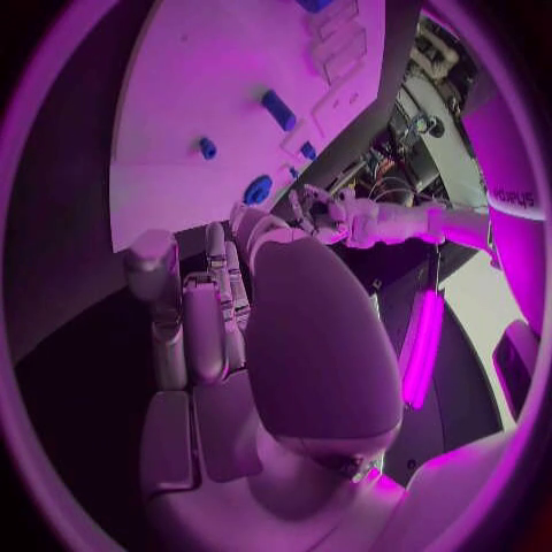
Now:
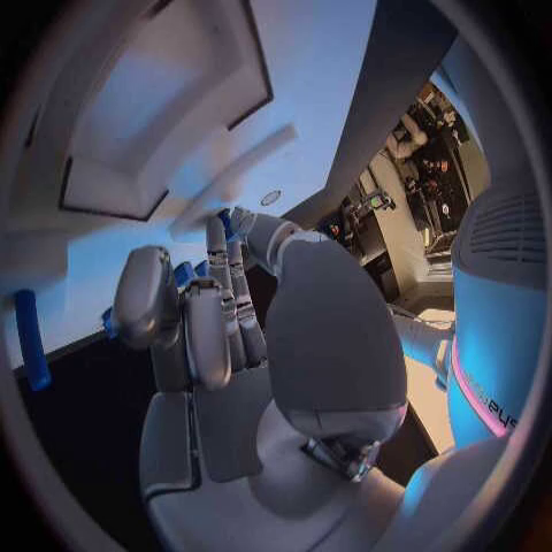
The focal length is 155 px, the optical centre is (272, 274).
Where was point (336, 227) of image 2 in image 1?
[390, 146]
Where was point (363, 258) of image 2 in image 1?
[419, 183]
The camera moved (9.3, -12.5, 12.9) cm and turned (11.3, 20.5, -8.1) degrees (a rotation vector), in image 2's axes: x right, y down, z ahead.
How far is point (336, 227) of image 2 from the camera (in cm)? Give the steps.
In image 1: (390, 146)
Lens distortion: too large to triangulate
Depth by eye ≈ 57.7 cm
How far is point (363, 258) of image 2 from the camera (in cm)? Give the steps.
In image 1: (419, 183)
Lens distortion: too large to triangulate
Depth by eye ≈ 116.8 cm
